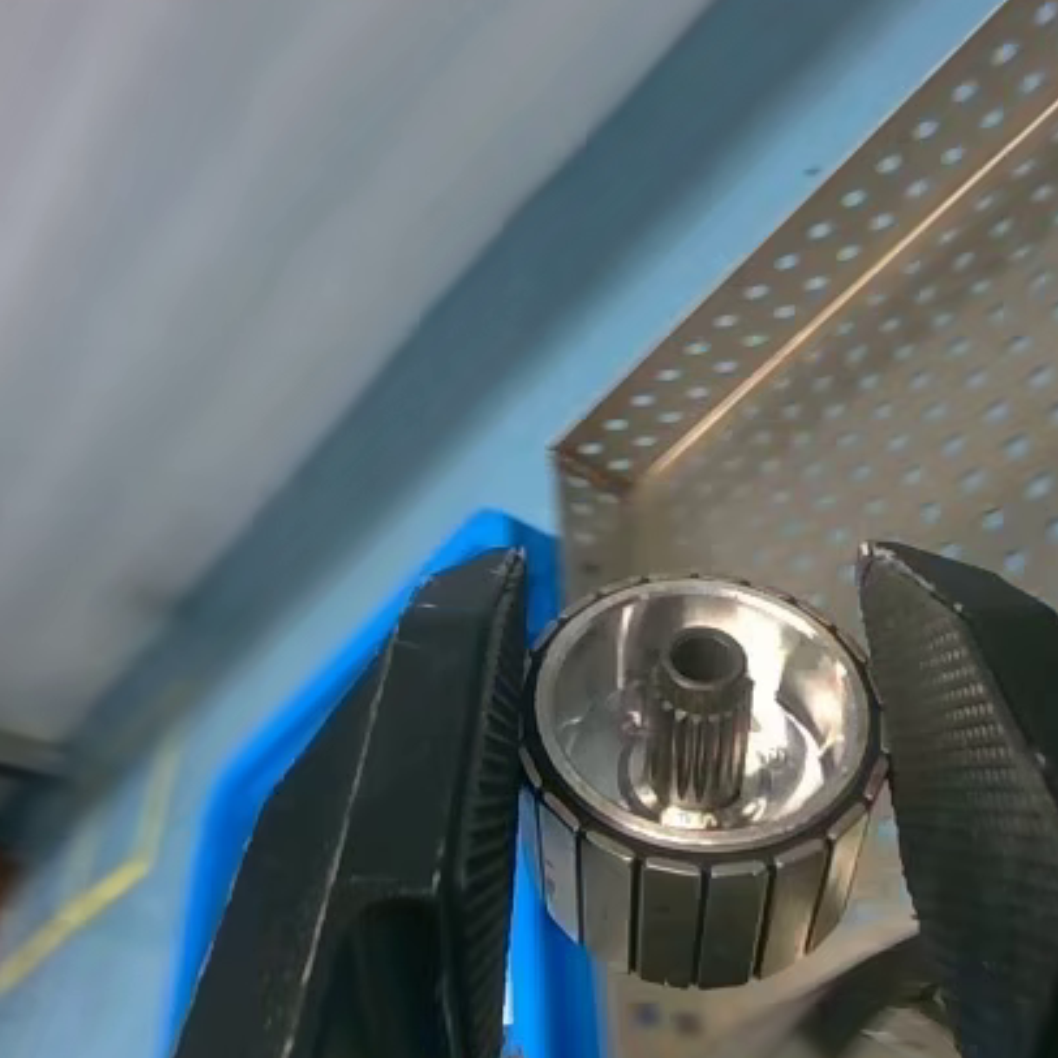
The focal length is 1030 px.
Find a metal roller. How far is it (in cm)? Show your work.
Position in the image: (704, 762)
Edge pixels: (704, 577), (704, 986)
Apparent size = 986 - 577 = 409 px
True size ≈ 3.7 cm
Depth = focal length · true size / apparent size = 1030 · 3.7 / 409 = 9.3 cm
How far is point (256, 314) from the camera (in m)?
0.688
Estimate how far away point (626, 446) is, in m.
0.409
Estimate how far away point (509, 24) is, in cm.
53.8
